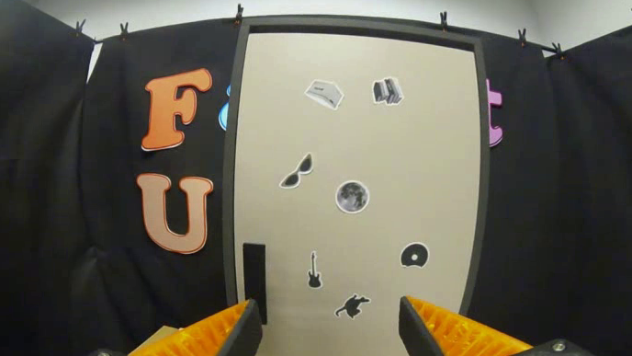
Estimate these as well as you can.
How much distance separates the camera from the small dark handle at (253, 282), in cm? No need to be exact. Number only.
37

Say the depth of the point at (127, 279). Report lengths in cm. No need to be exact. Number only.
91

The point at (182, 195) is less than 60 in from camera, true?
yep

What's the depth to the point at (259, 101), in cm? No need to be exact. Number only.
38

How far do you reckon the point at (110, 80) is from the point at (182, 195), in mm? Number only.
639

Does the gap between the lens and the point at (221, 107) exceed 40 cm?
yep

